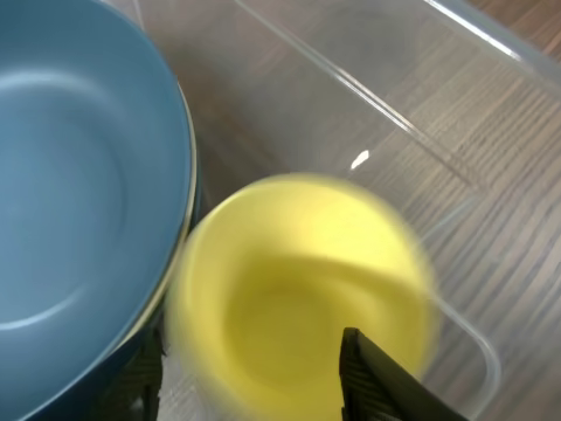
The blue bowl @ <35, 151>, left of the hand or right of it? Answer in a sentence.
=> It's left for the blue bowl @ <35, 151>.
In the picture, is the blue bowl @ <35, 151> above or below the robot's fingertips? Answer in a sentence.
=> In the picture, the blue bowl @ <35, 151> is above the robot's fingertips.
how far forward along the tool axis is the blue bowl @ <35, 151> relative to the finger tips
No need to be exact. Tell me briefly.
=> 5 inches forward.
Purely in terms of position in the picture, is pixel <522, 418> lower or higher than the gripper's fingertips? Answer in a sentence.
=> Pixel <522, 418> is lower in the picture.
